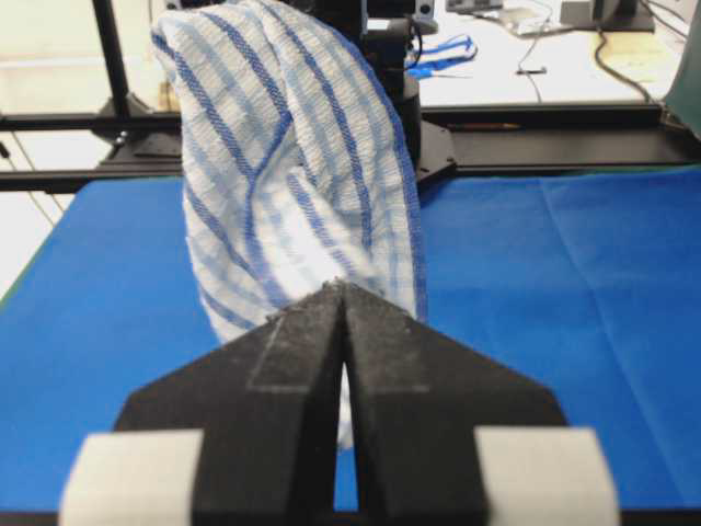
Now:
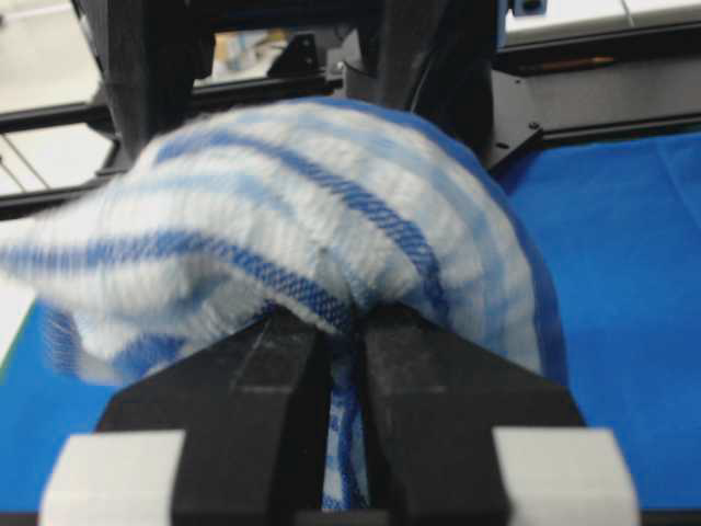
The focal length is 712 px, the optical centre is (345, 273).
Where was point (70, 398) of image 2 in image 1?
[64, 309]
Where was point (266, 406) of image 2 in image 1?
on the gripper
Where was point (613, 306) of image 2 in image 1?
[489, 278]
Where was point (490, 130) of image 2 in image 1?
[417, 158]
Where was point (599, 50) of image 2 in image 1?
[509, 120]
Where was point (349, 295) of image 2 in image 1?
moved
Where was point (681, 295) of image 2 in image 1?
[539, 275]
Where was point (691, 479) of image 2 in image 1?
hidden
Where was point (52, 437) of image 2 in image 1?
[47, 333]
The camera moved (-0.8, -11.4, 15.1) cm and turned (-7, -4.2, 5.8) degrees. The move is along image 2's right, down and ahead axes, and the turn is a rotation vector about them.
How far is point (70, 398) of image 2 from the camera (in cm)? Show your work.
Match in image 1: (64, 309)
Lens distortion: small
Corrected for the turn = (64, 309) rotated by (7, 4.2, -5.8) degrees = (124, 247)
Shift in y = 247 − 398 = -151 px
Pixels from centre = 247 − 273 = -26 px
Depth = (focal length × move down − pixels from centre × move ahead) ÷ shift = (712 × (-11.4) − (-26) × 15.1) ÷ (-151) = (-8116.8 − (-392.6)) ÷ (-151) = -7724.2 ÷ (-151) = 51.2 cm
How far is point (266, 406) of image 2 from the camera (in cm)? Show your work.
Match in image 1: it moves with the camera, so can't triangulate
Estimated depth ≈ 8.5 cm
